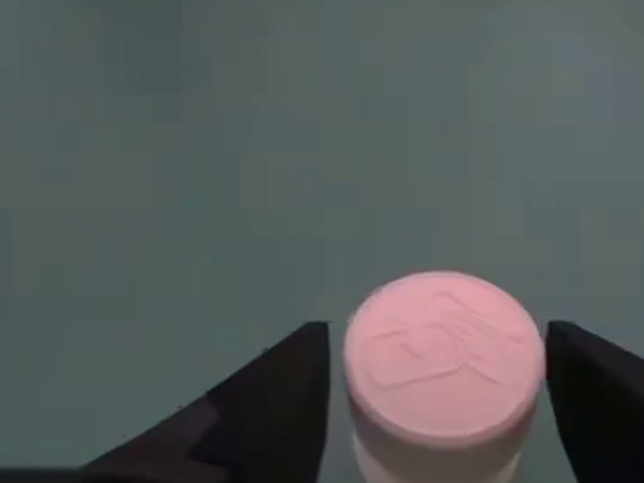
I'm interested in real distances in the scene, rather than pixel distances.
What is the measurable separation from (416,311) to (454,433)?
22mm

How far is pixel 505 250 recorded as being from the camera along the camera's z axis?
7.20 inches

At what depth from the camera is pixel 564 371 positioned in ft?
0.30

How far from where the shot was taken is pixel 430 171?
0.21m

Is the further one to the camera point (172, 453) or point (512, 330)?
point (512, 330)

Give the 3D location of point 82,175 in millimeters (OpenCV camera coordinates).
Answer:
(-89, -25, 229)

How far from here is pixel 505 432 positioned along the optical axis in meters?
0.08

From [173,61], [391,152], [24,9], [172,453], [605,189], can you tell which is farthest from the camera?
[24,9]

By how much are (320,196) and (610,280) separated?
0.334 feet

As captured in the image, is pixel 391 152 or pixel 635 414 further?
pixel 391 152

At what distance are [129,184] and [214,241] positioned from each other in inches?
1.86

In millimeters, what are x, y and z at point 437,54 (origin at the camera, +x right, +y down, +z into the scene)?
(53, -85, 258)

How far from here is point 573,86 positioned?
0.23 meters

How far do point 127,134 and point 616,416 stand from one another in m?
0.21

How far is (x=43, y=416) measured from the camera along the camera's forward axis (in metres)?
0.17

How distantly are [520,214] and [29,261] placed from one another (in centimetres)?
16.6

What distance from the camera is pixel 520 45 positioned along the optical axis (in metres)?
0.26

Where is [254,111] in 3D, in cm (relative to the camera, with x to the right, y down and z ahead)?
(-2.7, -5.4, 24.4)

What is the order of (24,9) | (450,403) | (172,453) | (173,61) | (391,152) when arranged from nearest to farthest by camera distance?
(172,453)
(450,403)
(391,152)
(173,61)
(24,9)

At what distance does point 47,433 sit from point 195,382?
4.0 cm

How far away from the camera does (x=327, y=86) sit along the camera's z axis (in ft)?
0.82

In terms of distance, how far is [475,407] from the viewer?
8.3 cm

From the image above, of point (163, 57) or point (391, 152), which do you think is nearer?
point (391, 152)
